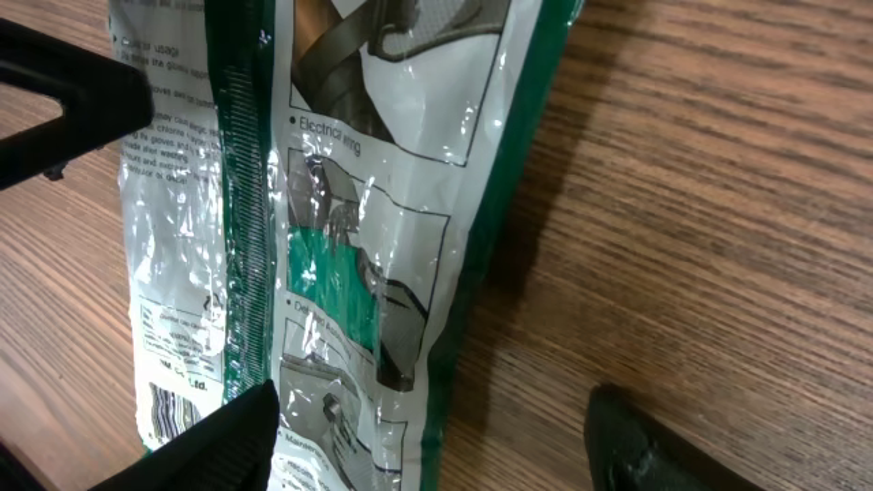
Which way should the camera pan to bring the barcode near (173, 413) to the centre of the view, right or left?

left

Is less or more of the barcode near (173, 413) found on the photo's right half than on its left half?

less

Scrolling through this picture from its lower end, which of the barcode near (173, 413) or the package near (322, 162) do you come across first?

the barcode

